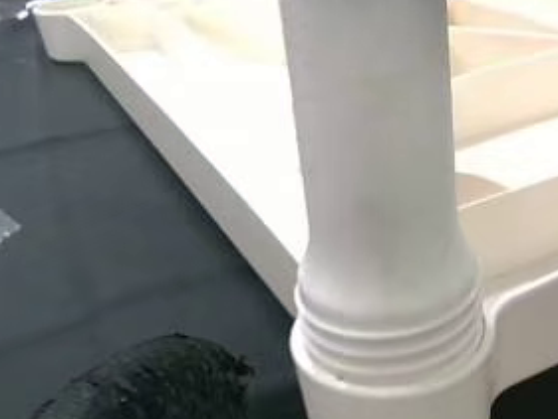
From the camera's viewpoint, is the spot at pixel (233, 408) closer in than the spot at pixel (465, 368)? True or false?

true

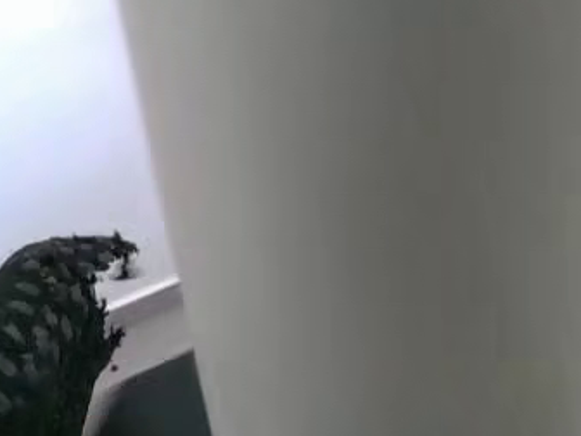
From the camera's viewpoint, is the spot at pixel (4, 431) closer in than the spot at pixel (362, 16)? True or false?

false

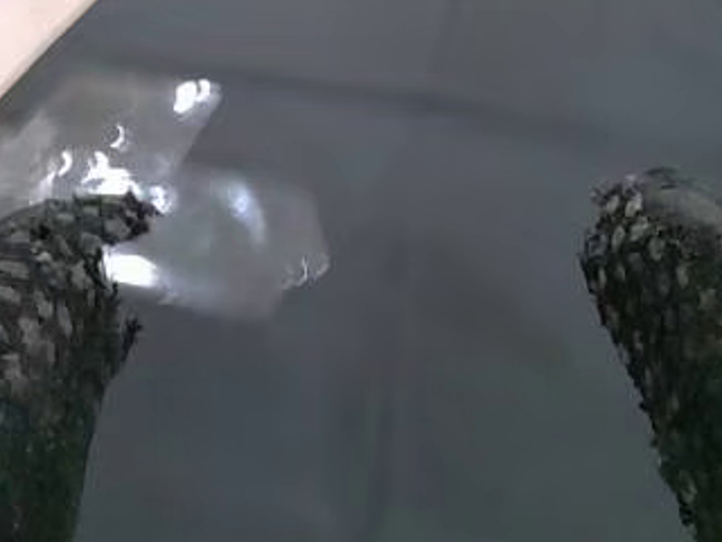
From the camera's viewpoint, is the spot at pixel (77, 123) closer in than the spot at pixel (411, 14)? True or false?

true

